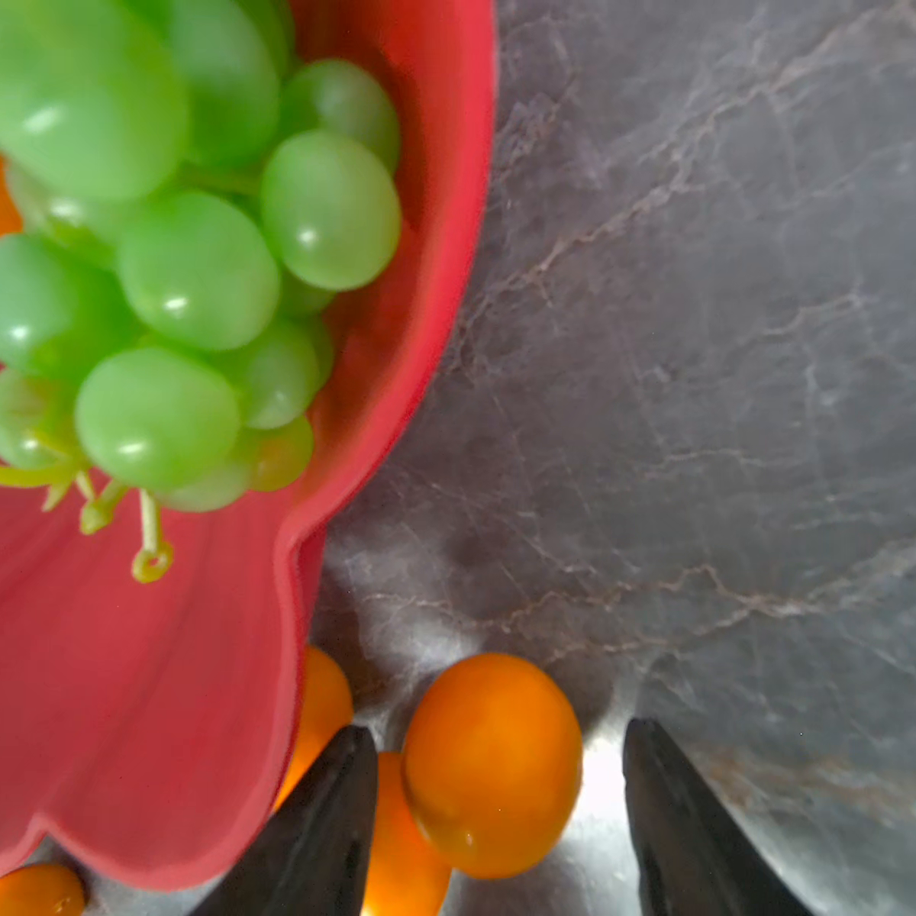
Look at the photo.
Operator: If the red fruit bowl at x=78, y=704 is the target, which direction of camera turn would correct the aim, left or right?
Robot: left
Operator: Was the camera aimed too far left to have the red fruit bowl at x=78, y=704 centred?
Robot: no
